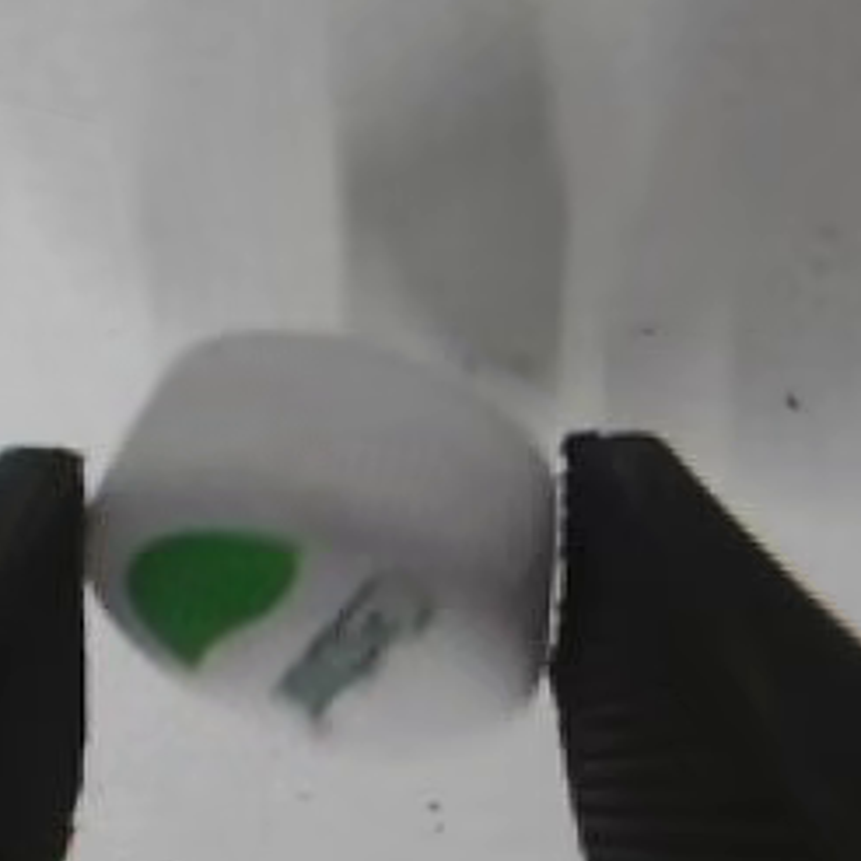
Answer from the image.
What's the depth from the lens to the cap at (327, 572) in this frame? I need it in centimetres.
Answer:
10.6
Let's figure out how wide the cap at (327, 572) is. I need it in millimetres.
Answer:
29
